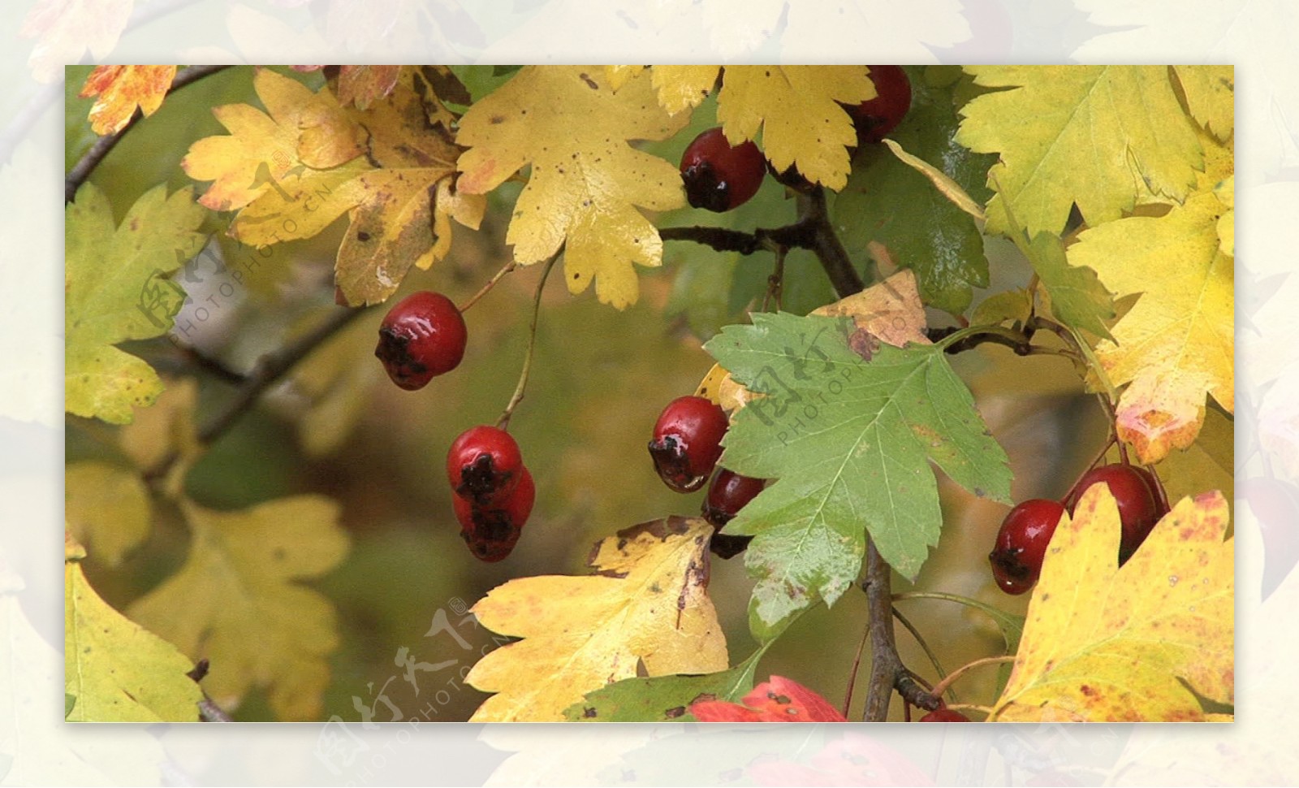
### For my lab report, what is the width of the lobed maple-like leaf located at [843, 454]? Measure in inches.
1.5in.

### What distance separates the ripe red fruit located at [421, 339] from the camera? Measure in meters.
0.261m.

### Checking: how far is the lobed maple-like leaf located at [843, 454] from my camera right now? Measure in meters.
0.256m.

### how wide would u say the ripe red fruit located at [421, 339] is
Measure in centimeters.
1.1cm.

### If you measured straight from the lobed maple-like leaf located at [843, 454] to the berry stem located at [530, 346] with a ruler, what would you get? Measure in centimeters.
4.1cm.

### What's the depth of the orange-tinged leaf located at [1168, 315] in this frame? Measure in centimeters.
26.0cm.

